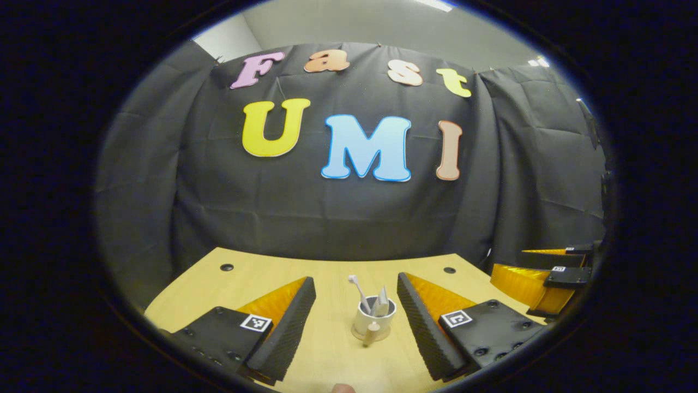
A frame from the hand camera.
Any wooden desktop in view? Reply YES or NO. YES
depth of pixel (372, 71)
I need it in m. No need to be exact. Maybe 0.56 metres.
